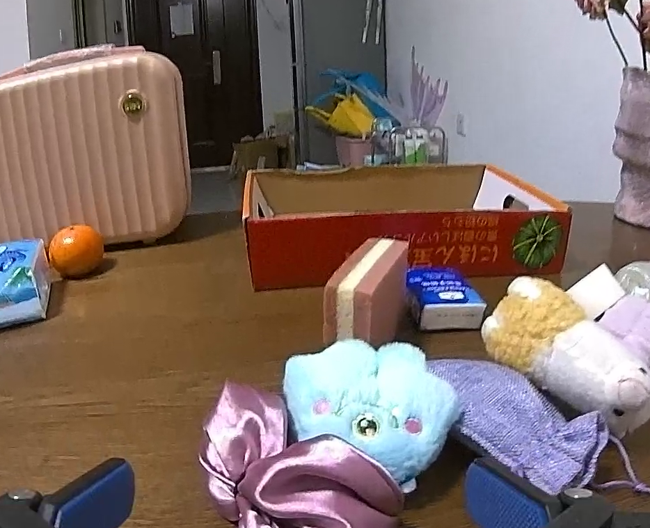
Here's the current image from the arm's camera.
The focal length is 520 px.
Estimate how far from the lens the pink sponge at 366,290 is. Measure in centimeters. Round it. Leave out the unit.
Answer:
32
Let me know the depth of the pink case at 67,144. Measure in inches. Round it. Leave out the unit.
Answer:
22
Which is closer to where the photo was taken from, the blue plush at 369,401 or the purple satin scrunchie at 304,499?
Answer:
purple satin scrunchie
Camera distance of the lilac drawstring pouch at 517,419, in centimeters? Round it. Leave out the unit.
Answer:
25
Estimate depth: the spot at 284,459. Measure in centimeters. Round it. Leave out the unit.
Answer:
20
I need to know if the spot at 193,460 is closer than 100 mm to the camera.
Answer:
no
